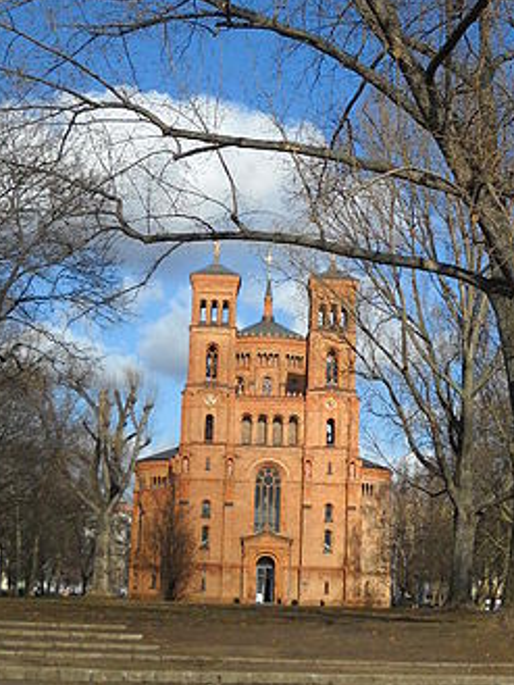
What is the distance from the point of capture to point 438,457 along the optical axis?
29473 millimetres

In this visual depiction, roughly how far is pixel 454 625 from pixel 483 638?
352cm

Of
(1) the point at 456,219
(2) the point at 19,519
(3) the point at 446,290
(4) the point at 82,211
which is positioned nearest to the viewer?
(4) the point at 82,211

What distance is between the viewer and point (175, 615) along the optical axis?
2264 centimetres

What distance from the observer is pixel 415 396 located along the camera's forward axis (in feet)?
94.2

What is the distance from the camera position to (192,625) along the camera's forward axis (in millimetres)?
18956

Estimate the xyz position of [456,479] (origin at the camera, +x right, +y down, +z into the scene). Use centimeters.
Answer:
(470, 322, 2844)

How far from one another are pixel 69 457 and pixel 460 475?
21.7 m

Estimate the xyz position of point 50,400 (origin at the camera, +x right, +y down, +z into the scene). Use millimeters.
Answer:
(-5786, 1624, 34213)

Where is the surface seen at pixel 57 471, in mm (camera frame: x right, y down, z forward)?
(-7103, 4573, 43448)

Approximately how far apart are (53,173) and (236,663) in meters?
6.06

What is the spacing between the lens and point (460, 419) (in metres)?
28.5

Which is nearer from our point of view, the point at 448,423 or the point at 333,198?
the point at 333,198

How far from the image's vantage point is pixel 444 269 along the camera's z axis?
1555 cm

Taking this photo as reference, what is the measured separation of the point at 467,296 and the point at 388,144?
346 inches

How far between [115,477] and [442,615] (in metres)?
30.7

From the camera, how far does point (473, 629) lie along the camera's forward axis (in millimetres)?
17117

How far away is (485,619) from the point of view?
19.2 metres

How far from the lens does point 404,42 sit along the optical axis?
49.2 feet

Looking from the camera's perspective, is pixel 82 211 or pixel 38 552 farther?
pixel 38 552

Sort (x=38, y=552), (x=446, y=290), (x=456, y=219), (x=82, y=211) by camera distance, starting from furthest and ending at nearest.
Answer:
1. (x=38, y=552)
2. (x=446, y=290)
3. (x=456, y=219)
4. (x=82, y=211)

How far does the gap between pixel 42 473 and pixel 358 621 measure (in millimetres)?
21880

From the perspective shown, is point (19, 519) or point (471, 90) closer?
point (471, 90)
